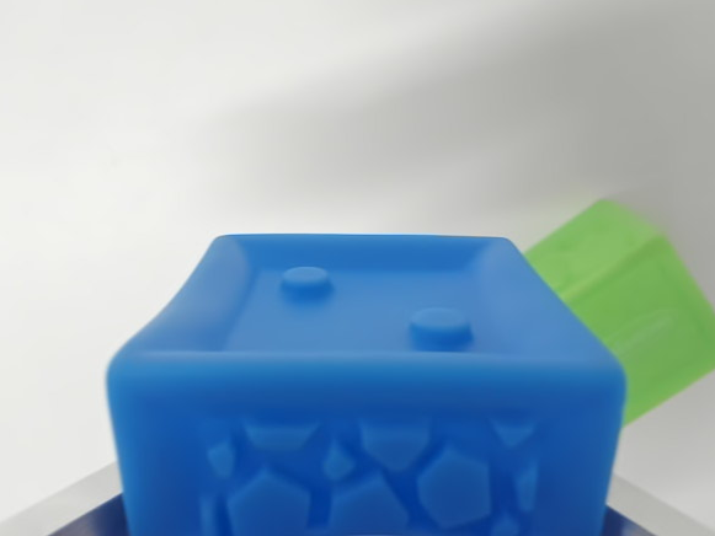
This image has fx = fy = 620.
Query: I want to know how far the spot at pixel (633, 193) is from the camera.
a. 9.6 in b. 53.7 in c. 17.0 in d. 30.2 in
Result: a
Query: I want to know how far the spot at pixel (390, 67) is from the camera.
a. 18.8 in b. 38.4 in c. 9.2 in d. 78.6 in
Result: c
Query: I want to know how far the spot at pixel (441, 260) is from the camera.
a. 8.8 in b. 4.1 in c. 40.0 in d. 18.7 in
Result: b
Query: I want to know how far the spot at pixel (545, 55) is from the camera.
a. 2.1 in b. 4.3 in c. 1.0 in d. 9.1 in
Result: d
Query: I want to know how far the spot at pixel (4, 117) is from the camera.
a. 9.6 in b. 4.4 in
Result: a
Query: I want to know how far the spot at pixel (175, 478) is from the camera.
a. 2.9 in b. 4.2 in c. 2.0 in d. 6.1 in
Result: a
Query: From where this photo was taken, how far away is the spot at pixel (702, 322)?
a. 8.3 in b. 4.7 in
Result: a
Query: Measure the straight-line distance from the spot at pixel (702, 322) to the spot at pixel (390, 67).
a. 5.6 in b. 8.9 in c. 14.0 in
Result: a
